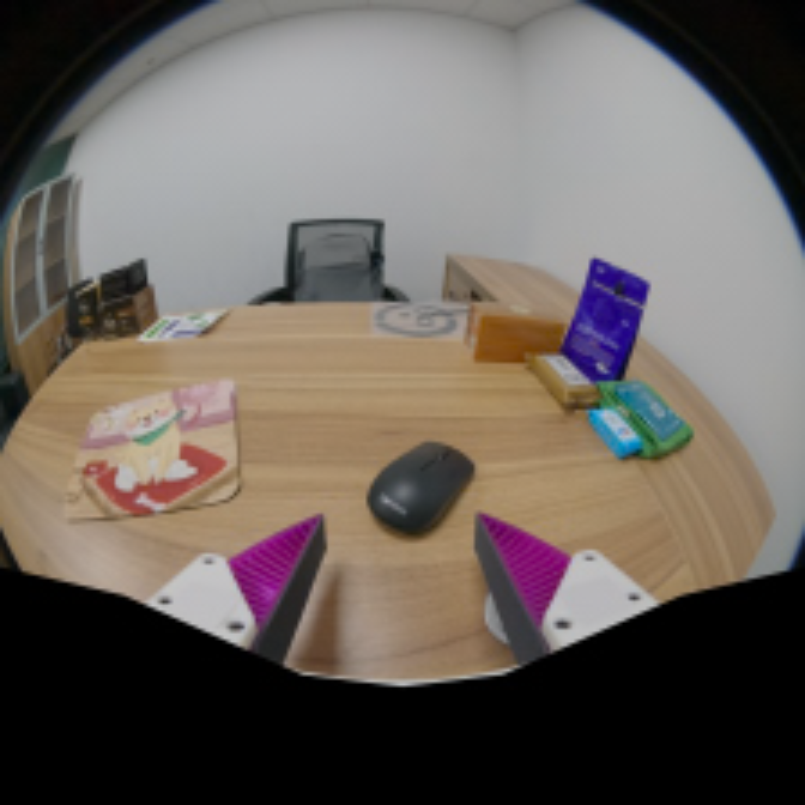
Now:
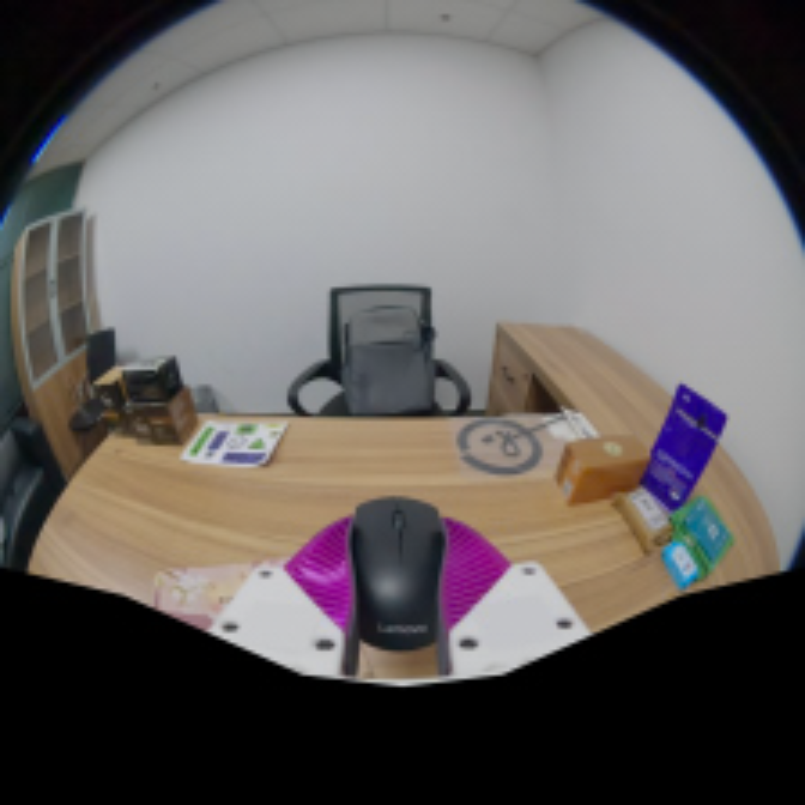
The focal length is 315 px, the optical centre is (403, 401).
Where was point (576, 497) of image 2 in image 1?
[482, 352]
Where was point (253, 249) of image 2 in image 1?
[224, 194]
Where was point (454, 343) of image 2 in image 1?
[410, 279]
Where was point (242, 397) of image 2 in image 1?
hidden
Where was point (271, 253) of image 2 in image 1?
[240, 196]
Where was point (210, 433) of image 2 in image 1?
[165, 323]
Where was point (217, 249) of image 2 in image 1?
[191, 196]
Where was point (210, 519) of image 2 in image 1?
[149, 371]
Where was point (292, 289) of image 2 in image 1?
[258, 228]
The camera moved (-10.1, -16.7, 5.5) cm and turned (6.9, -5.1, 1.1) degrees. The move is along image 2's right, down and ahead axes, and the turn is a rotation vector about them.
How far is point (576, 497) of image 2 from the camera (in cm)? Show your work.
Match in image 1: (482, 352)
Lens distortion: too large to triangulate
Depth by eye ≈ 40.6 cm
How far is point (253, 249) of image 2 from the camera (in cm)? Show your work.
Match in image 1: (224, 194)
Lens distortion: too large to triangulate
Depth by eye ≈ 143.0 cm
